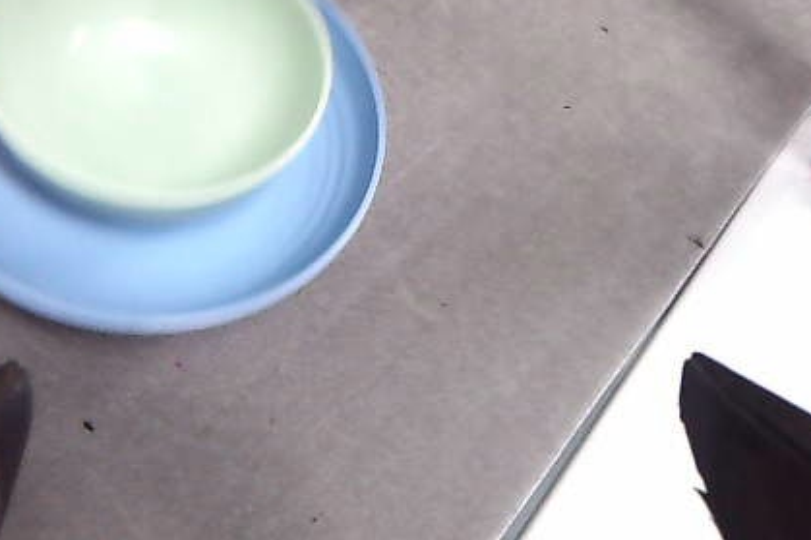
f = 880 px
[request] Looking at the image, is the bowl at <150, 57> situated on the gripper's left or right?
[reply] Left.
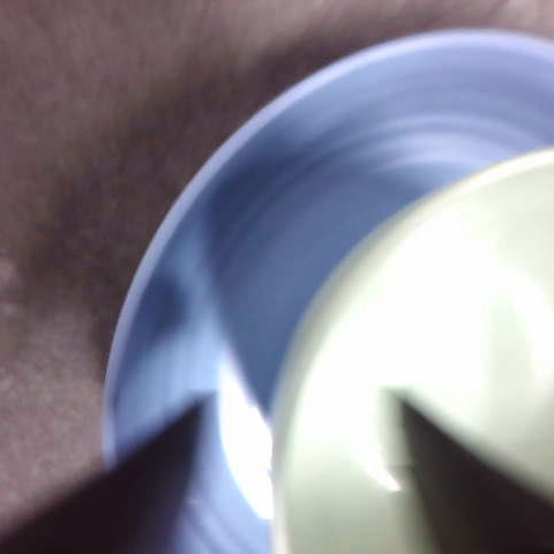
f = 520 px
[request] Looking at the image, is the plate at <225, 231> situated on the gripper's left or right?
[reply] Left.
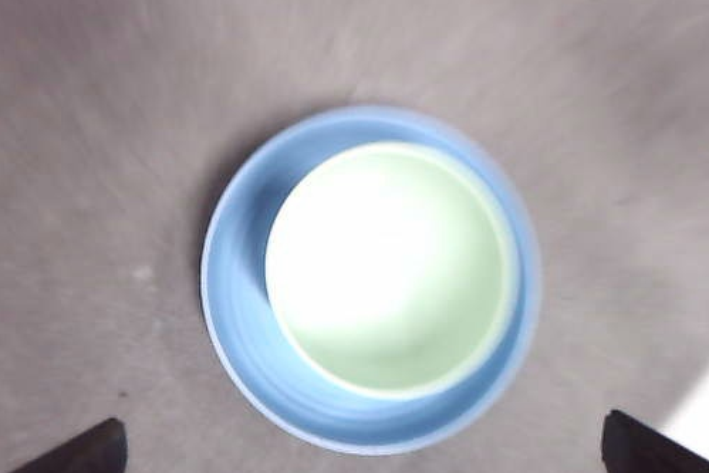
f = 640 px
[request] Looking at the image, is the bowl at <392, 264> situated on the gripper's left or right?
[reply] Right.
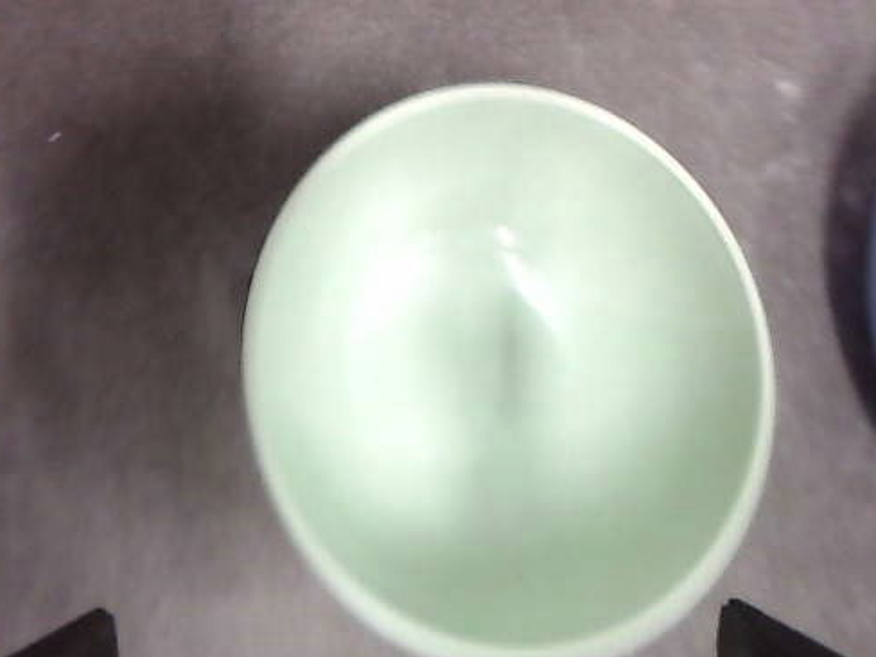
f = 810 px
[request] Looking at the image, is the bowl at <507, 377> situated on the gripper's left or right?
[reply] Right.
